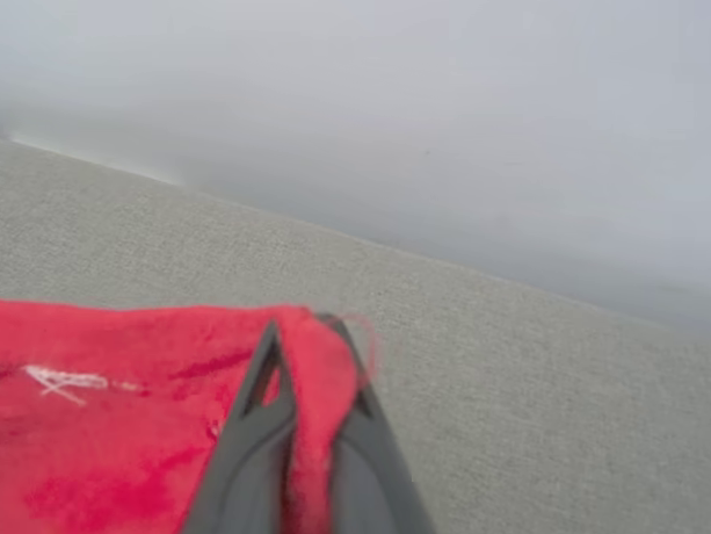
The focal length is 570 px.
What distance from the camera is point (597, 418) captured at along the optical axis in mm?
344

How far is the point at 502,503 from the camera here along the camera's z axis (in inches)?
11.84

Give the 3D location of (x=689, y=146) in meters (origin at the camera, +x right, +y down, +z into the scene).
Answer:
(0.249, -0.089, 0.454)

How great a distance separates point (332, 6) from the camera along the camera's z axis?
0.455 m

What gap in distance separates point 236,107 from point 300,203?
12.2cm

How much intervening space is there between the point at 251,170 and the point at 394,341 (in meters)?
0.319

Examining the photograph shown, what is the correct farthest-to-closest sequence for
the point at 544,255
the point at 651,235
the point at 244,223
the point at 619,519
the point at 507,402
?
the point at 544,255, the point at 651,235, the point at 244,223, the point at 507,402, the point at 619,519

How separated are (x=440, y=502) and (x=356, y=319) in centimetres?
11.9

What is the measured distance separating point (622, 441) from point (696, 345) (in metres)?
0.109

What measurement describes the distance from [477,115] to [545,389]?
240 millimetres

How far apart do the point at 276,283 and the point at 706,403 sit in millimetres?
279

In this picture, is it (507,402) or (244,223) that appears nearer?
(507,402)

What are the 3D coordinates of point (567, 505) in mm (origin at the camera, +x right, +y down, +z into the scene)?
(112, 127, 305)

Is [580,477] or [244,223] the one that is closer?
[580,477]

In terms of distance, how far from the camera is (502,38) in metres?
0.435

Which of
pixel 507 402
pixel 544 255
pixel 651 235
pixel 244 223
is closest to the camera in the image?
pixel 507 402

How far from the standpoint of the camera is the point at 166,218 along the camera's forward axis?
417 millimetres

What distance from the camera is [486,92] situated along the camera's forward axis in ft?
1.541

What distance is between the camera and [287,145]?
0.569 m

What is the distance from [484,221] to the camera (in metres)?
0.565

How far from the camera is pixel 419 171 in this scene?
54.4 cm

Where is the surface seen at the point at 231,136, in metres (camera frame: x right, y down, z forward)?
(-0.129, -0.135, 0.585)

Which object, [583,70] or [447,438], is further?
[583,70]
